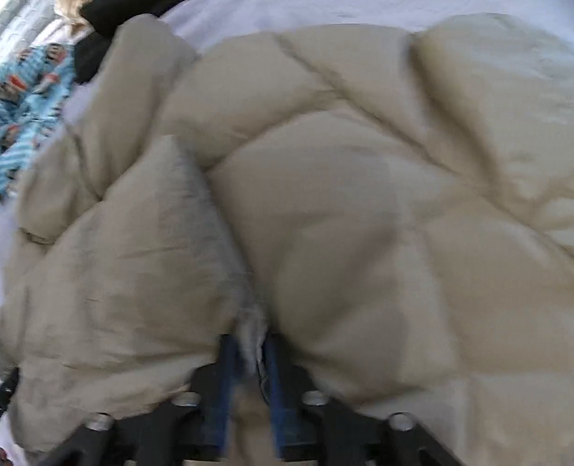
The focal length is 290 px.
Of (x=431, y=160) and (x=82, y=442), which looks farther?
(x=431, y=160)

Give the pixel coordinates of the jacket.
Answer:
[348,187]

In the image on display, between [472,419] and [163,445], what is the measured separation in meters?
0.112

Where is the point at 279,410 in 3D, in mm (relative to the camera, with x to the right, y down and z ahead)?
(-1, 50, 69)

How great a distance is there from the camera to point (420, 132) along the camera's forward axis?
10.7cm

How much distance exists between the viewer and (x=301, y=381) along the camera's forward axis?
0.269ft

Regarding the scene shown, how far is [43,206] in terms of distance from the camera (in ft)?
0.529

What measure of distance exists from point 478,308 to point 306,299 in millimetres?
71

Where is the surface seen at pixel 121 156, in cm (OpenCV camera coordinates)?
(-10.2, -5.2, 15.3)

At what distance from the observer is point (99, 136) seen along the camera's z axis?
14.9 cm

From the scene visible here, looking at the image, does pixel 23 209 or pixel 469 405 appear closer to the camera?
pixel 469 405

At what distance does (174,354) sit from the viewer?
112mm

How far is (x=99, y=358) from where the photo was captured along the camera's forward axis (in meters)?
0.114

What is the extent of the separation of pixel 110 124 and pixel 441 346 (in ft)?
0.695

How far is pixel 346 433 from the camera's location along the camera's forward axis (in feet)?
0.191

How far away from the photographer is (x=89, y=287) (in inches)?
4.78

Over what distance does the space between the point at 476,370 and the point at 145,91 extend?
0.729 feet

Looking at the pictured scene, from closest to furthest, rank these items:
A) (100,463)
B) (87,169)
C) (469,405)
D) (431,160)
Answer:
(100,463) < (469,405) < (431,160) < (87,169)
